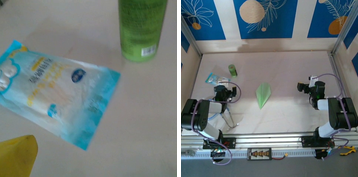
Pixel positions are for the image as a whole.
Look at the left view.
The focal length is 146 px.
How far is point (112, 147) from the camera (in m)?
0.14
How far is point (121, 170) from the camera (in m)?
0.12
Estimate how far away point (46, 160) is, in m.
0.14
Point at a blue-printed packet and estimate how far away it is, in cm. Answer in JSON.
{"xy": [51, 90], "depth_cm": 16.7}
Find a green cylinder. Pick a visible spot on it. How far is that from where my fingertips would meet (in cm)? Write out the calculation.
Where the fingertips would meet: pixel (109, 142), depth ≈ 9.4 cm
Green cylinder: pixel (142, 28), depth ≈ 14.8 cm
Forward = object depth - fingertip depth = 14.8 - 9.4 = 5.4 cm
Right of the fingertips ≈ 3.5 cm
Down from the fingertips ≈ -9.6 cm
Distance = √(forward² + right² + down²) = √(5.4² + 3.5² + (-9.6)²) = 11.6 cm
